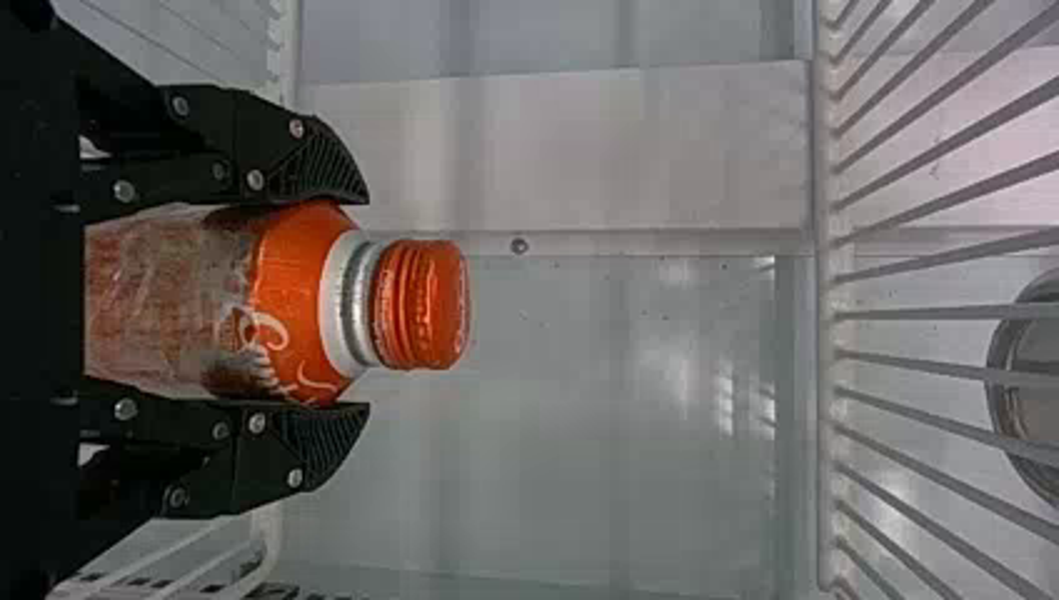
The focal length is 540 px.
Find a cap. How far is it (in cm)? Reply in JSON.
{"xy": [420, 293], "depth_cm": 14.7}
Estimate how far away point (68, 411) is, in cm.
8.3
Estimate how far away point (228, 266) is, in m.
0.14
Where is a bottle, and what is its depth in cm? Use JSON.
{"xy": [251, 303], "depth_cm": 13.5}
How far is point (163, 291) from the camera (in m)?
0.14
